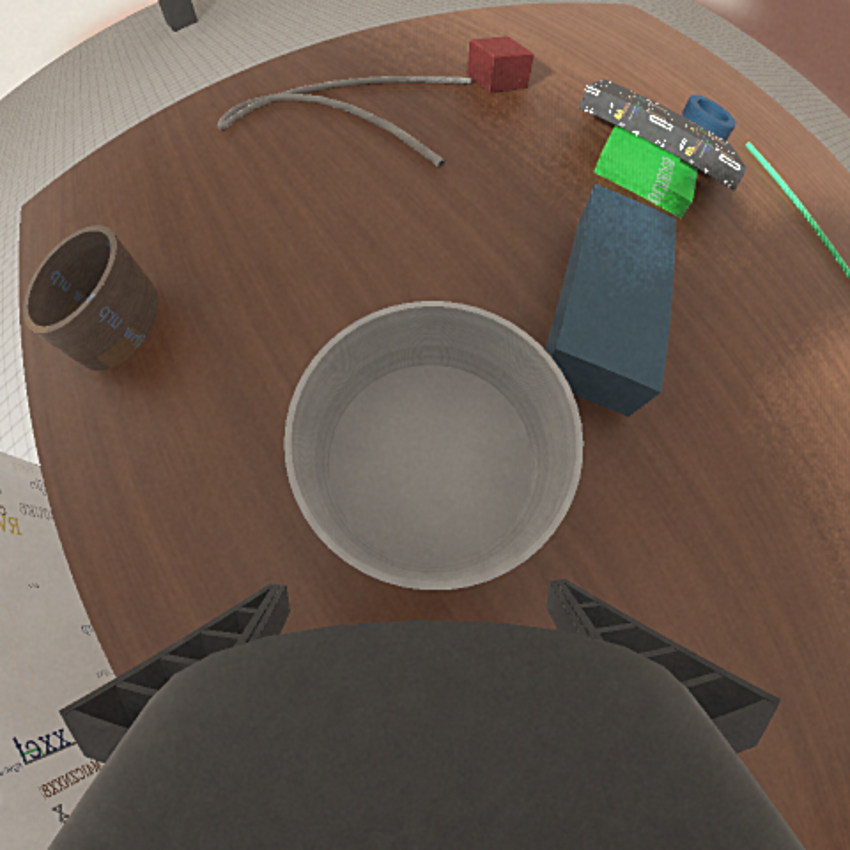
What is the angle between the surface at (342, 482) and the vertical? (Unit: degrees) 89
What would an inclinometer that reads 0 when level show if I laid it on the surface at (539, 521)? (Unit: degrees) 85
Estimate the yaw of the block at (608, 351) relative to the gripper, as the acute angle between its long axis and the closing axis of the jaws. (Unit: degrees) 68
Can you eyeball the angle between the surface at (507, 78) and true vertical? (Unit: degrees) 0
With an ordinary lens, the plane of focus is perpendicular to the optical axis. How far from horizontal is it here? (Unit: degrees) 17
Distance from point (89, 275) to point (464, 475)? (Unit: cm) 23.7
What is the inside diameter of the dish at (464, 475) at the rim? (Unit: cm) 9.6
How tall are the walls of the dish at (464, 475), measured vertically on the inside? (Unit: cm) 3.9
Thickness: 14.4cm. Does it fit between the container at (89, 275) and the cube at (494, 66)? Yes
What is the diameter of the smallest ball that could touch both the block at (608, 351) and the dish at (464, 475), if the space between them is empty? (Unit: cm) 1.1
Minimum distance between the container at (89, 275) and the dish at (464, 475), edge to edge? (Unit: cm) 11.4
